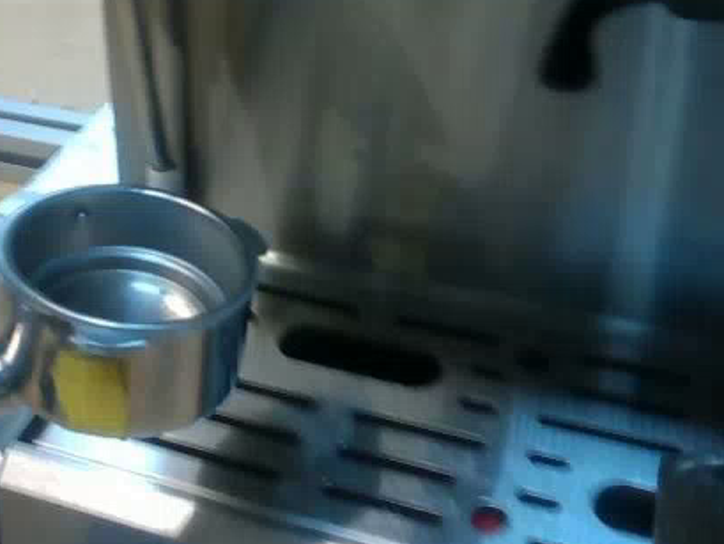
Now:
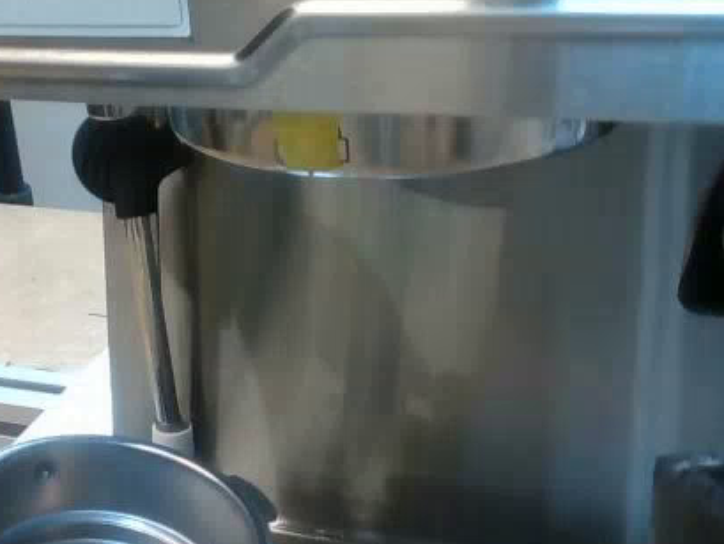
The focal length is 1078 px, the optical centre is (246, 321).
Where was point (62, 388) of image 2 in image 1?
[79, 127]
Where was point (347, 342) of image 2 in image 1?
[315, 100]
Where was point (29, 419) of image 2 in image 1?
[50, 153]
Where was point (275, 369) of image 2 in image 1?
[253, 121]
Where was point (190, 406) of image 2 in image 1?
[183, 151]
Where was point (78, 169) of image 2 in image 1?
out of view
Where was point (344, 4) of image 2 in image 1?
out of view
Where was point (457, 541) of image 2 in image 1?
[404, 272]
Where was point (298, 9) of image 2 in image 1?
out of view
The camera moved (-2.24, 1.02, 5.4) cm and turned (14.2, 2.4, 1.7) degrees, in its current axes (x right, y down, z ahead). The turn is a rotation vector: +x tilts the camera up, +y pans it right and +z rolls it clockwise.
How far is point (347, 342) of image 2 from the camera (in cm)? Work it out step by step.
In image 1: (315, 100)
Lens distortion: small
With the camera's turn undone = (315, 100) rotated by (-14.2, -2.4, -1.7) degrees = (266, 369)
Shift in x = 266 − 347 = -81 px
Pixels from centre = 266 − 246 = 20 px
Depth = (focal length × move right − pixels from centre × move ahead) ÷ shift = (1078 × (-2.24) − 20 × 5.4) ÷ (-81) = (-2414.72 − 108) ÷ (-81) = -2522.72 ÷ (-81) = 31.1 cm
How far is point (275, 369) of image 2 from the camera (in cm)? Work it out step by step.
In image 1: (253, 121)
Lens distortion: small
With the camera's turn undone = (253, 121) rotated by (-14.2, -2.4, -1.7) degrees = (206, 391)
Shift in x = 206 − 275 = -69 px
Pixels from centre = 206 − 246 = -40 px
Depth = (focal length × move right − pixels from centre × move ahead) ÷ shift = (1078 × (-2.24) − (-40) × 5.4) ÷ (-69) = (-2414.72 − (-216)) ÷ (-69) = -2198.72 ÷ (-69) = 31.9 cm
